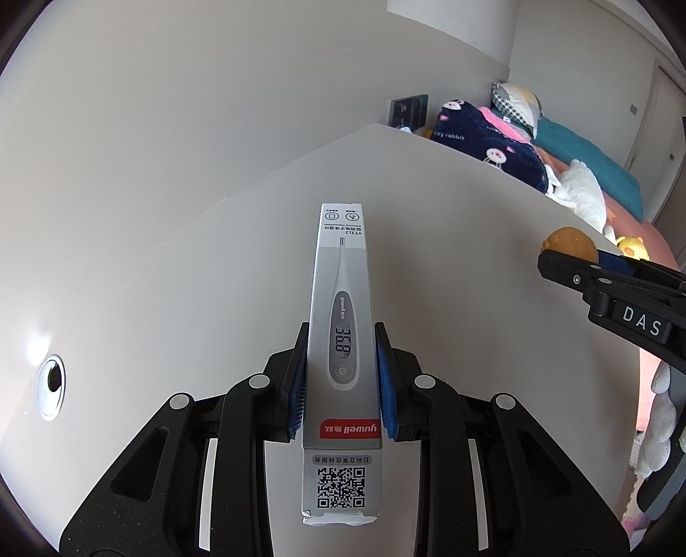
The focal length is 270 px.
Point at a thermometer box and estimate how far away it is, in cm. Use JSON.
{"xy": [341, 424], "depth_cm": 7.7}
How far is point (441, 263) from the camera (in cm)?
20.7
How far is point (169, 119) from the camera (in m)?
0.157
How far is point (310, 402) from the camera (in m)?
0.082
